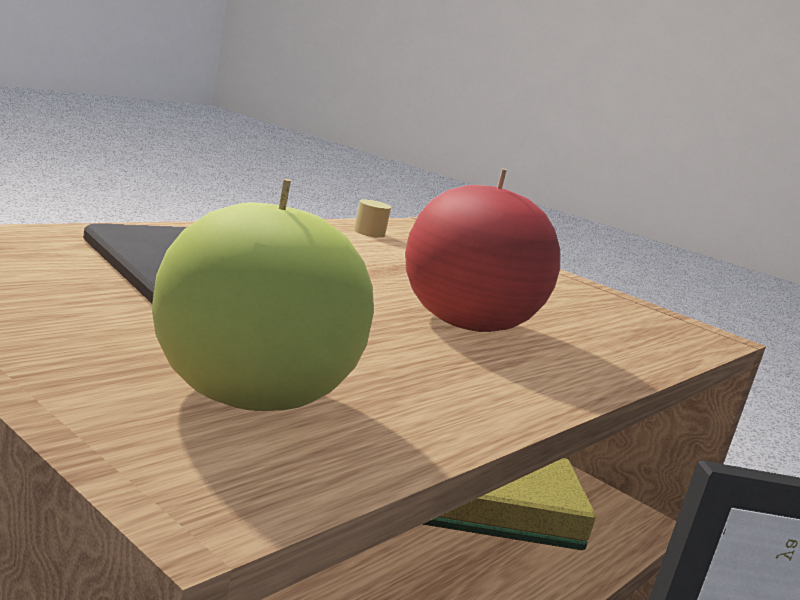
Is the spot at (x=331, y=409) nearer to the camera than the cap seen at (x=372, y=218), or the other way round? Tell me briefly. Answer: Closer: the spot at (x=331, y=409)
Does the gap between the lens and the spot at (x=553, y=213) exceed 300 inches? Write 1 for yes and 0 for no. Answer: 0
What depth would a depth sensor at the camera report for the spot at (x=436, y=351), in inches? Answer in a sentence. Answer: It's roughly 15.3 inches from the lens.
What is the depth value of the spot at (x=351, y=90), in inches? Tell me briefly. Answer: Close to 172.4 inches.
